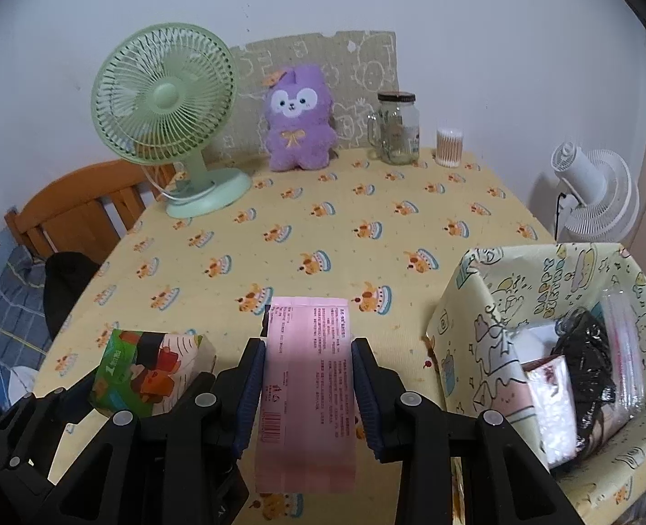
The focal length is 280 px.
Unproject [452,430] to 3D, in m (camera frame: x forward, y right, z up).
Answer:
(0.065, 0.039, -0.048)

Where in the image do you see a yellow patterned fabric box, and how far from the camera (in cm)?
(482, 340), 11.8 cm

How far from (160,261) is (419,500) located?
0.400m

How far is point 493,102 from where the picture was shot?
1.660 ft

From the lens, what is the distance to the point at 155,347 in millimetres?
124

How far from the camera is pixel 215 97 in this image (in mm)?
332

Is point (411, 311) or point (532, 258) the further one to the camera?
point (411, 311)

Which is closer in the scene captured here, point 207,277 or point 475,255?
point 475,255

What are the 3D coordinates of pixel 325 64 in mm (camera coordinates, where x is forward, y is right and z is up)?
(487, 12, 420)

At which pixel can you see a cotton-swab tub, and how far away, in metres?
(449, 147), 0.480 metres

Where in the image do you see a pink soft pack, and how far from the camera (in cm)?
[307, 386], 10.6 cm

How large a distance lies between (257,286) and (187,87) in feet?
0.934

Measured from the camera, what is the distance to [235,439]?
6.3 cm

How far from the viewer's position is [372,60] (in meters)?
0.477

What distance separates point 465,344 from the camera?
0.138m

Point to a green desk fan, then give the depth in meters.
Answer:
[169, 113], 0.294 meters

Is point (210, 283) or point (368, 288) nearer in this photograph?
point (368, 288)

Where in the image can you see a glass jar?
(398, 129)

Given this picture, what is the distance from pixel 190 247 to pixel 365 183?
296mm

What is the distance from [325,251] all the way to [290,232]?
0.212ft

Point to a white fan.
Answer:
(593,190)

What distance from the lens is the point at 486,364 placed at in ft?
0.361

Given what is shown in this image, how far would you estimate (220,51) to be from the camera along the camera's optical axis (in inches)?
11.48
